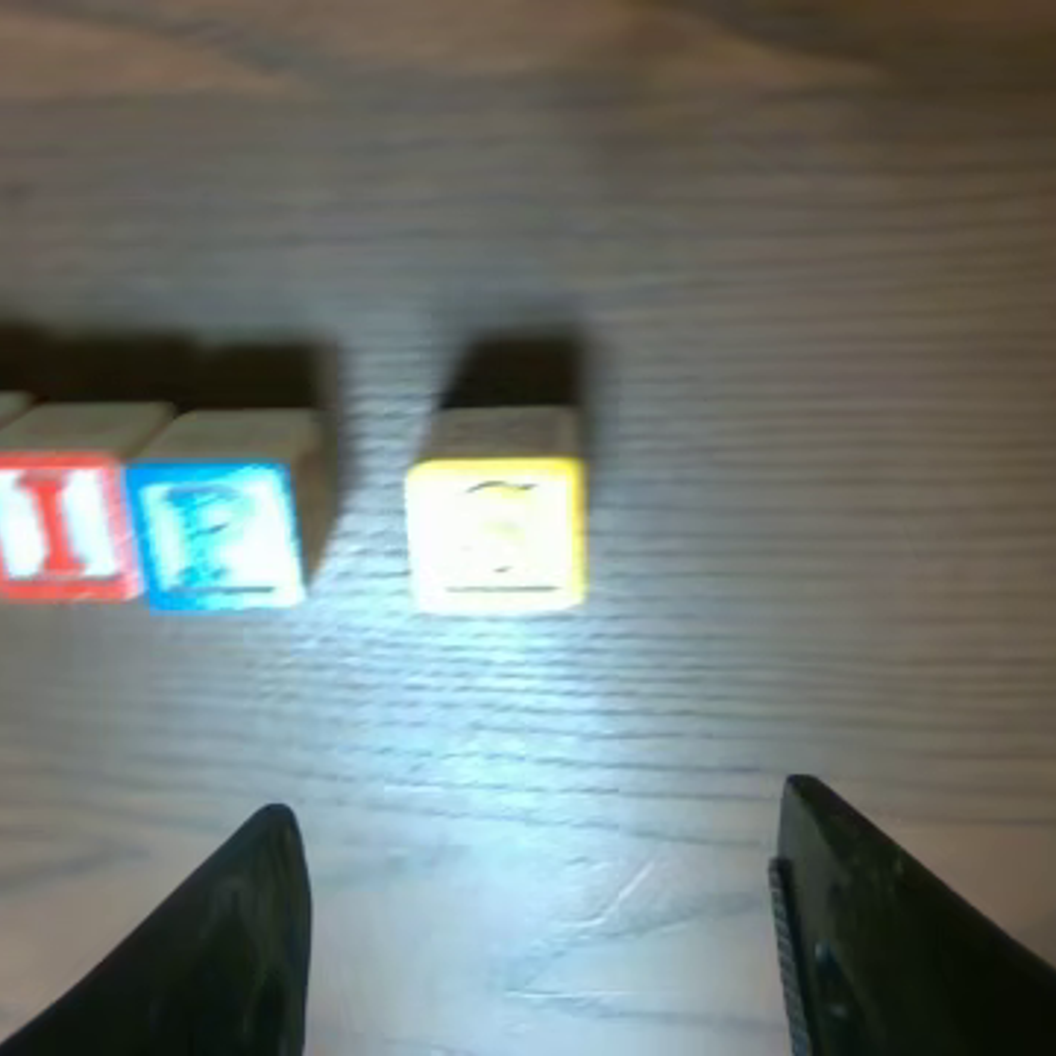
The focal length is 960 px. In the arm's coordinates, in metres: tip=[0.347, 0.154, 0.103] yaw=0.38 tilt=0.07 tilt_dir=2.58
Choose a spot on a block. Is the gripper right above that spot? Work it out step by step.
Block: at (497, 479)
Where the gripper would land: (537, 546)
Error right in the picture ~ -0.007 m
Error up in the picture ~ 0.014 m
Picture right, in the arm's axes = (cos(yaw), sin(yaw)) = (cos(0.38), sin(0.38)) = (0.929, 0.371)
Picture up, in the arm's axes = (-sin(yaw), cos(yaw)) = (-0.371, 0.929)
Move = error right * picture right + error up * picture up = -0.007 * (0.929, 0.371) + 0.014 * (-0.371, 0.929) = (-0.012, 0.010) m
New position = tip + move = (0.347, 0.154) + (-0.012, 0.010) = (0.335, 0.164) m
Distance to move = sqrt((-0.012)**2 + 0.010**2) = 0.016 m
Lined up (within 0.02 m)? 0.016 < 0.02, so yes
